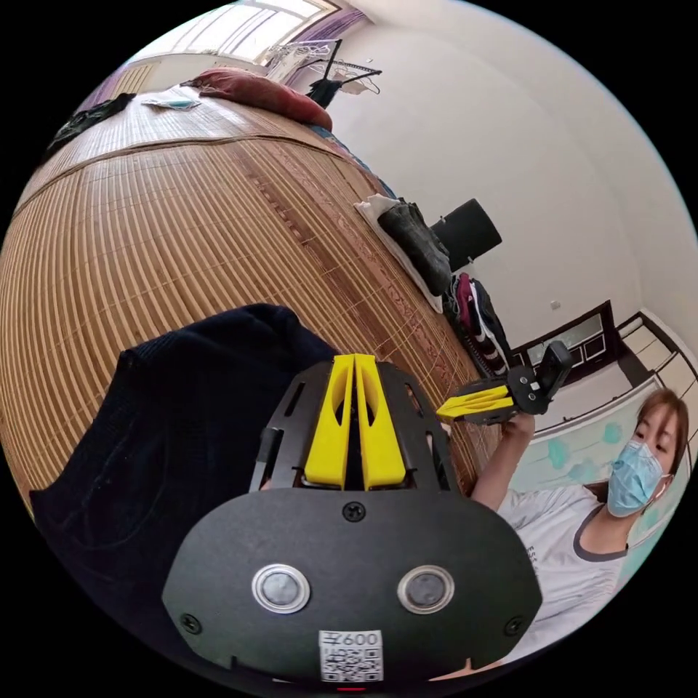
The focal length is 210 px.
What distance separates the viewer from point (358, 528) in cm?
4.3

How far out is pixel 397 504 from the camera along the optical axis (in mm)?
48

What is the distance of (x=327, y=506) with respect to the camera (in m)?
0.05

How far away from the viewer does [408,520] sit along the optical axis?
0.146 feet
